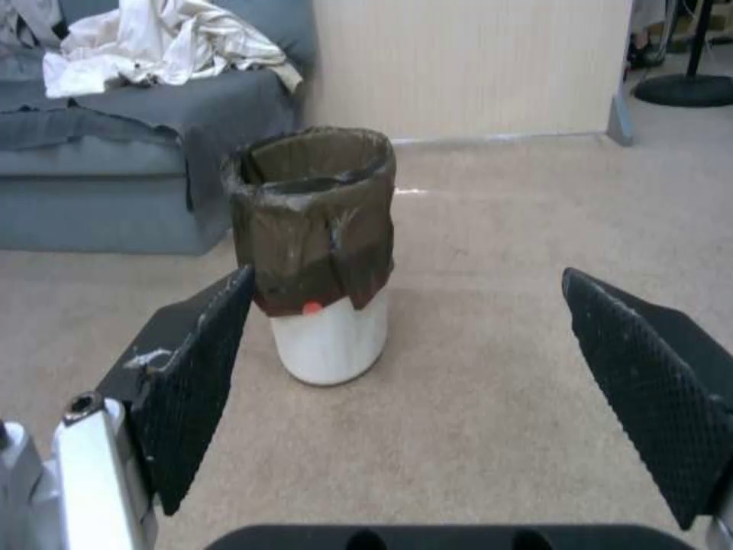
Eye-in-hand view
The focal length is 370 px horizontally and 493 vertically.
Looking through the camera, the point at 459,393 is about 54 centimetres away.
Between the point at 502,112 and the point at 435,294, the distance is 90 centimetres.
Of the two, the point at 258,180 and the point at 214,498, the farther is the point at 258,180.
The estimated depth of the point at 672,274 from the camera is 71 centimetres.
From the viewpoint of this photo, the point at 435,294 is 73 centimetres away.
Straight-line distance, the point at 405,440 to the point at 214,498: 24 centimetres.
